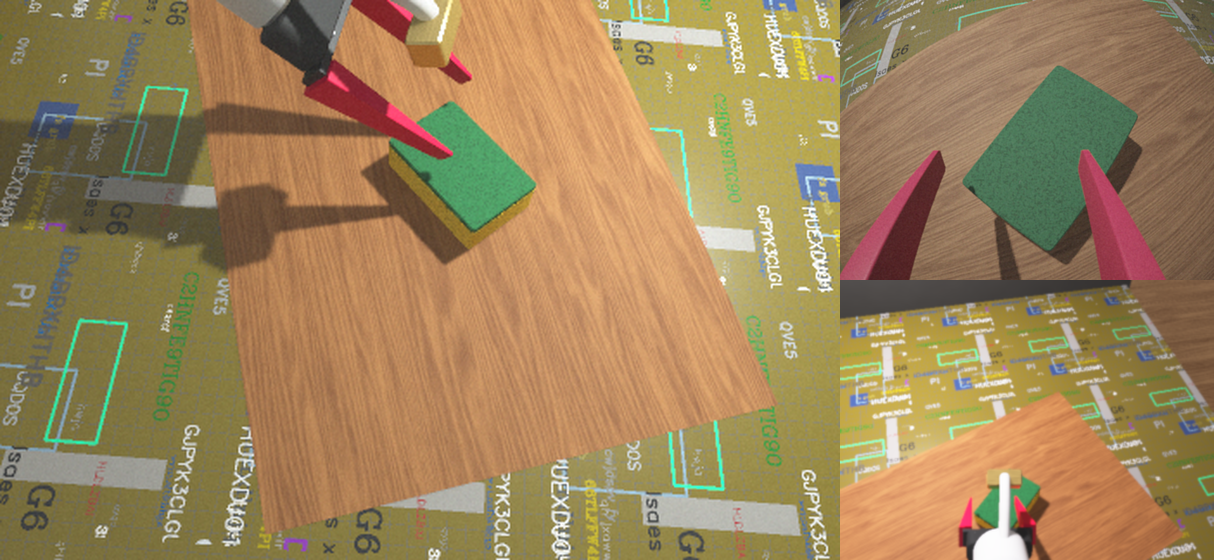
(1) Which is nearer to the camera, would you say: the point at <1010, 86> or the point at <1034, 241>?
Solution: That would be the point at <1034, 241>.
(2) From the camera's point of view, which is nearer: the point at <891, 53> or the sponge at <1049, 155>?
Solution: The sponge at <1049, 155>, I think.
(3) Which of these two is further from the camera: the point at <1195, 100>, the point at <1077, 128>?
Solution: The point at <1195, 100> is further away.
